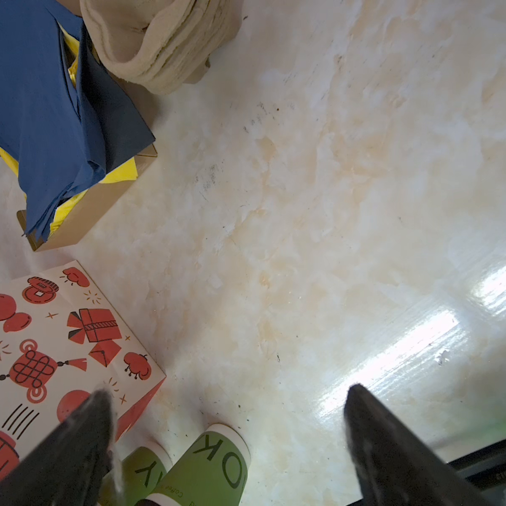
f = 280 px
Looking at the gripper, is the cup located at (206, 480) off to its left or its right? left
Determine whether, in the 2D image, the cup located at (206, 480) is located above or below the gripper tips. below
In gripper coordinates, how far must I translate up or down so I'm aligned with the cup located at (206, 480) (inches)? 8.3 inches down
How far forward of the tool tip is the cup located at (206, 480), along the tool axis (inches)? roughly 3.0 inches
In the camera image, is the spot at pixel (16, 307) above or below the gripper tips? above
